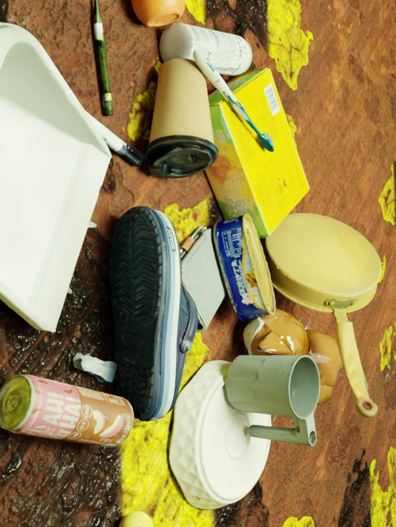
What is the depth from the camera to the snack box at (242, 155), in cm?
100.3
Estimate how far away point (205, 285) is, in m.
0.892
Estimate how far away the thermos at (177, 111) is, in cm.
86.6
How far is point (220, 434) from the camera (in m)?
0.923
